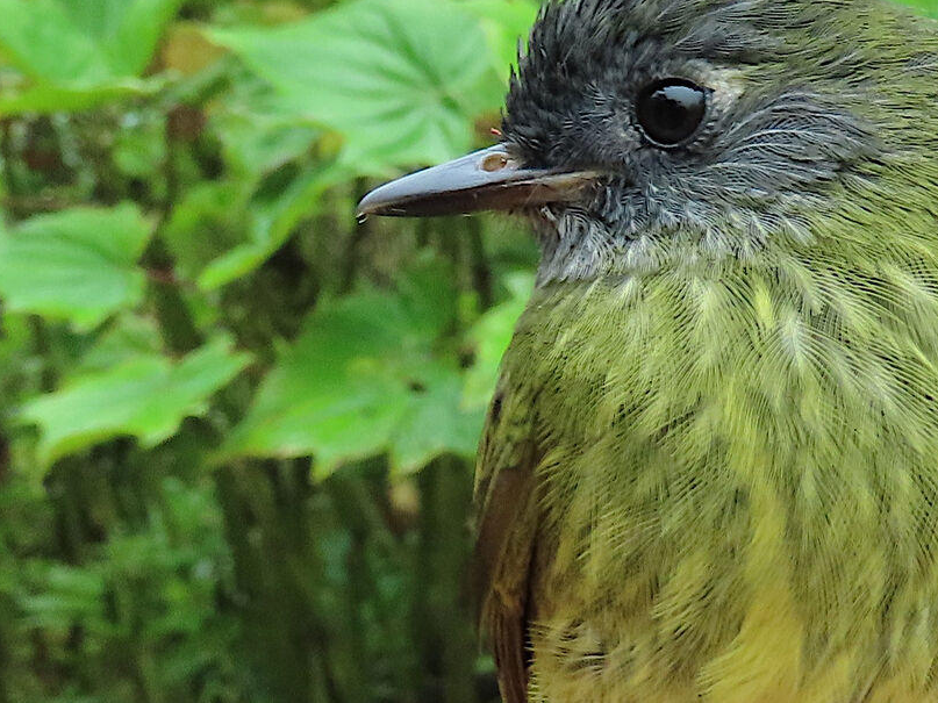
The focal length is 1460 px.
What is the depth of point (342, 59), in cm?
44.6
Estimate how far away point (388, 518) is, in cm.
60.4
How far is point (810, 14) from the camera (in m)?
0.329
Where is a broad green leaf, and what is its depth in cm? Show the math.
Location: (380, 73)
Edge pixels: (210, 38), (501, 88)
Size in pixels = √((501 − 210)² + (88 − 38)²) = 295 px
Physical size ≈ 9.0 cm
Depth = focal length × physical size ÷ size in pixels = 1460 × 9.0 ÷ 295 = 44.5 cm
